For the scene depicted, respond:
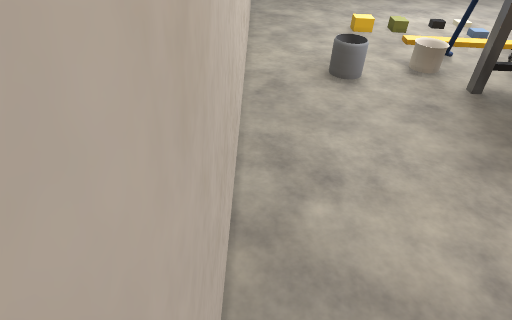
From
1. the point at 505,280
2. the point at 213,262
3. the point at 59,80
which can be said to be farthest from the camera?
the point at 505,280

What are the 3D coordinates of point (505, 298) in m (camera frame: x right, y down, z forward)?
(0.897, 0.498, 1.267)

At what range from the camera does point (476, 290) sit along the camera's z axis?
50.70 inches

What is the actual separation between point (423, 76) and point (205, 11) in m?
2.760

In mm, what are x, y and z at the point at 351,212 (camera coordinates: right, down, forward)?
(428, 235, 1581)

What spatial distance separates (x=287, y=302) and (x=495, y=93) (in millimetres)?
2422

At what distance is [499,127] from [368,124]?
84.6cm

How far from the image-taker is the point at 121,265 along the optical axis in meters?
0.216

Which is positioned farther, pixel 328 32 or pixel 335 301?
pixel 328 32

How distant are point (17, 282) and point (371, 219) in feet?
5.133

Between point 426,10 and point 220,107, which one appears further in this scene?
point 426,10

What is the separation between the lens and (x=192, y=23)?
0.423 m

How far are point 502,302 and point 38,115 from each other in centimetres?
156.7

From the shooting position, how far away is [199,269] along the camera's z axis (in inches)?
22.74

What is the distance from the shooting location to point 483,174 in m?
1.844

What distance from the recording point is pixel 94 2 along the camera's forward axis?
0.166 m

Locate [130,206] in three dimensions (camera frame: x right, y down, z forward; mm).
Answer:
(-81, 30, 228)

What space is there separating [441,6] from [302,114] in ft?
12.487

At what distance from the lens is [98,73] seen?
173mm

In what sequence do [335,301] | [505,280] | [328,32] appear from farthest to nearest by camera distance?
[328,32] > [505,280] > [335,301]

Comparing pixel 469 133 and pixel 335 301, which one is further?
pixel 469 133

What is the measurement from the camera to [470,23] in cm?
401.0

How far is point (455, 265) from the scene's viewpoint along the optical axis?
4.504 ft
